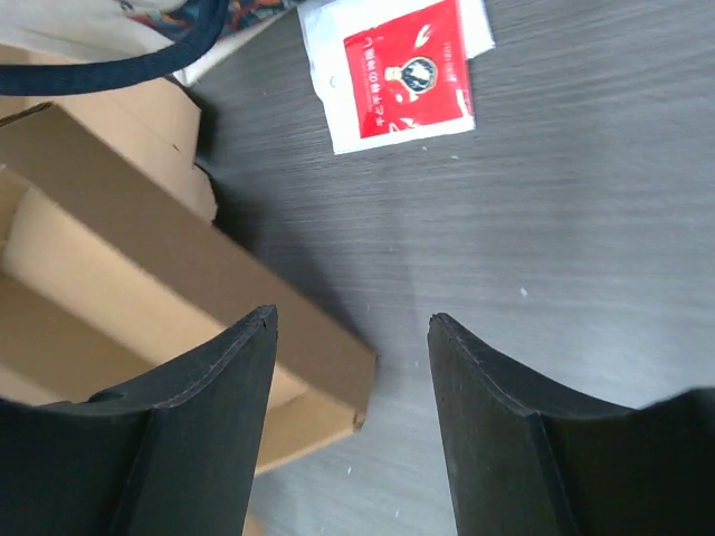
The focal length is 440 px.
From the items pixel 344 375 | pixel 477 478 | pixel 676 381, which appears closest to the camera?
pixel 477 478

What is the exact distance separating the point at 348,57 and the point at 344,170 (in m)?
0.07

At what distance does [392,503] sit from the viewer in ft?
1.10

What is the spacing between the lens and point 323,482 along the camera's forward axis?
0.38 metres

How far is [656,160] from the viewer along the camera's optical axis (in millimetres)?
208

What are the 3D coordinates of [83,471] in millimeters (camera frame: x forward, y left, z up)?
(52, 33, -24)

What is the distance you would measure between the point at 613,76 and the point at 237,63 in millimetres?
282

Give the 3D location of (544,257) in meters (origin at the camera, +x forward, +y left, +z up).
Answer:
(0.244, -0.104, 0.006)

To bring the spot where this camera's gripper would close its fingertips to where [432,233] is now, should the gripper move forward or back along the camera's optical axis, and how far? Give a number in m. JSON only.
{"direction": "forward", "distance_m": 0.133}

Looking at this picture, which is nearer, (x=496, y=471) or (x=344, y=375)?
(x=496, y=471)

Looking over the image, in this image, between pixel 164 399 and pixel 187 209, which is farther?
pixel 187 209

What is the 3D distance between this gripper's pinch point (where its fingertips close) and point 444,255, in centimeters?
14.4

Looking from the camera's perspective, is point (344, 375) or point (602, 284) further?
point (344, 375)

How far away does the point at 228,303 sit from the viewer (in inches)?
10.18

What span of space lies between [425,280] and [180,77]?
0.978 ft

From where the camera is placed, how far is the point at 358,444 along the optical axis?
13.60 inches

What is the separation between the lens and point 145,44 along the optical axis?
13.22 inches

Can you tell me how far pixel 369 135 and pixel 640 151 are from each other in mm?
160

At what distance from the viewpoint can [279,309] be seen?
0.929ft

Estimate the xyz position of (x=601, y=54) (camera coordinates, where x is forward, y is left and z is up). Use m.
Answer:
(0.214, -0.120, 0.106)

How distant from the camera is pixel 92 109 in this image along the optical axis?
1.664 feet

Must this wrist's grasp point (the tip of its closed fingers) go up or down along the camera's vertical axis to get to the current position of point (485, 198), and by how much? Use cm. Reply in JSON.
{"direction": "up", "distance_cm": 5.9}

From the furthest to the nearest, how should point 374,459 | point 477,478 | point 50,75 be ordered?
point 374,459
point 50,75
point 477,478

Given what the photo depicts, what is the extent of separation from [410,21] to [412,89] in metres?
0.04

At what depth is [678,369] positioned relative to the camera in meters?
0.21

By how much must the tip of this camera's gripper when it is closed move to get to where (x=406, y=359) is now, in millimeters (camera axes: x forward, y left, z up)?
(158, -36, -46)

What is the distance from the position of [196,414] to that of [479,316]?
0.720 ft
